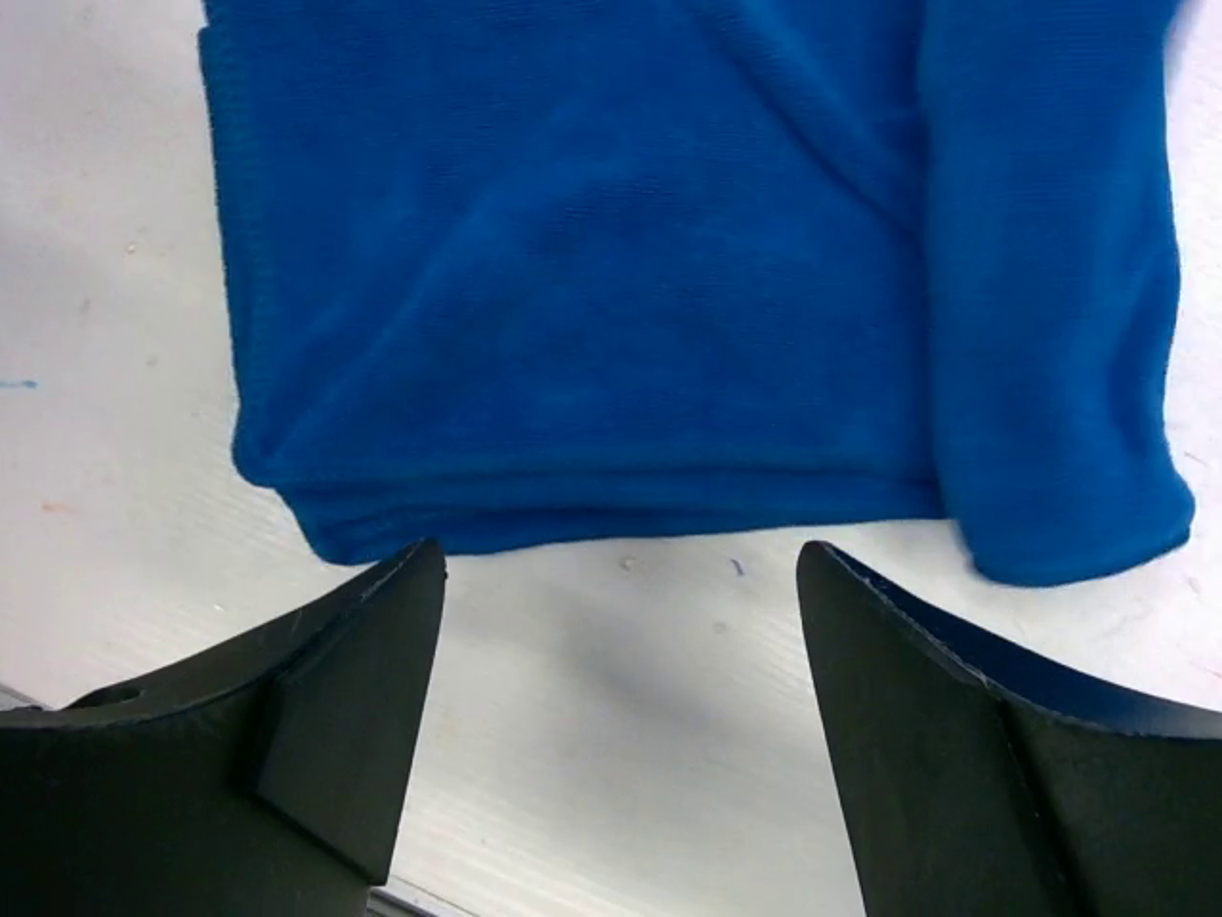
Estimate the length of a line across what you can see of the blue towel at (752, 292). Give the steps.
Physical span ≈ 24.3 cm
Endpoints: (228, 292), (1177, 292)
Apparent span = 1177 − 228 = 949 px
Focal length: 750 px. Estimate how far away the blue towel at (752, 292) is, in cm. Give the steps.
Depth = focal length × physical span ÷ apparent span = 750 × 24.3 ÷ 949 = 19.2 cm
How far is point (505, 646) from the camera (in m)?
0.21
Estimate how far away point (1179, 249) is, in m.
0.20
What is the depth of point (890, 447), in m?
0.19
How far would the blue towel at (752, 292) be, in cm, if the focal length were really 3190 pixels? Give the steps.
Depth = focal length × physical span ÷ apparent span = 3190 × 24.3 ÷ 949 = 81.7 cm
